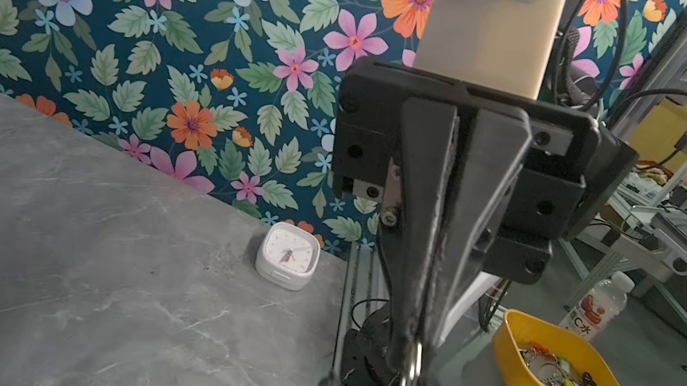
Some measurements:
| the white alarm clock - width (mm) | 91 |
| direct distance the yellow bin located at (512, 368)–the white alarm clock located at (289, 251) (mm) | 411 |
